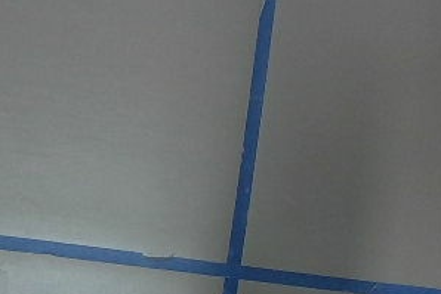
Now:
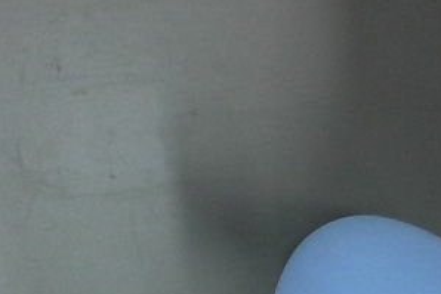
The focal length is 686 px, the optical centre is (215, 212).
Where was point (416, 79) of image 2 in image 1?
out of view
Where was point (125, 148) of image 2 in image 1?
out of view
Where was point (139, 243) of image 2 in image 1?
out of view
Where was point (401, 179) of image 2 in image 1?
out of view
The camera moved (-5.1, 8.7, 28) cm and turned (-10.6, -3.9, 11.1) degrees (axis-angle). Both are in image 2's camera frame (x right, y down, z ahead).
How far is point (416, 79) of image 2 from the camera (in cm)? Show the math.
Match in image 1: out of view, so can't triangulate
Depth by eye ≈ 22.4 cm
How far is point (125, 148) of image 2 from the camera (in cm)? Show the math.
Match in image 1: out of view, so can't triangulate
Depth by eye ≈ 23.0 cm
